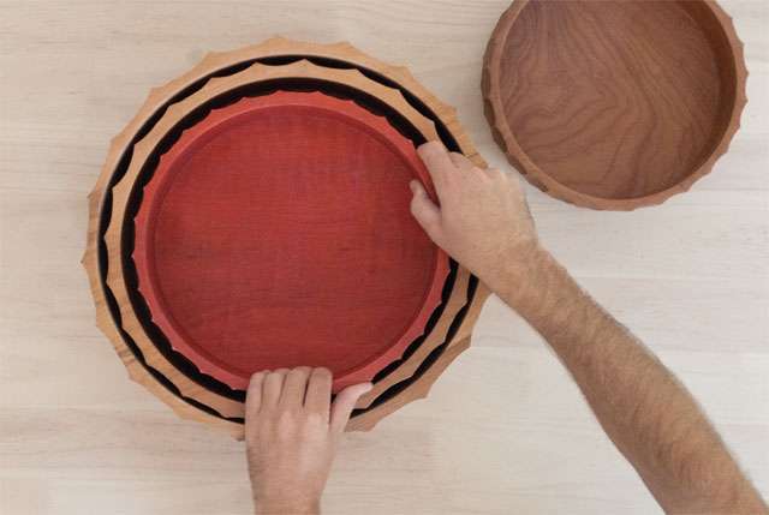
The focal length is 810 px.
Input: 15 centimeters: is the wooden platter at (x=195, y=84) wider than that?
A: Yes
B: No
Output: A
Input: what is distance of the wooden platter at (x=195, y=84) to the camera
A: 43.3 centimeters
B: 265.9 centimeters
C: 145.3 centimeters
D: 79.3 centimeters
Output: D
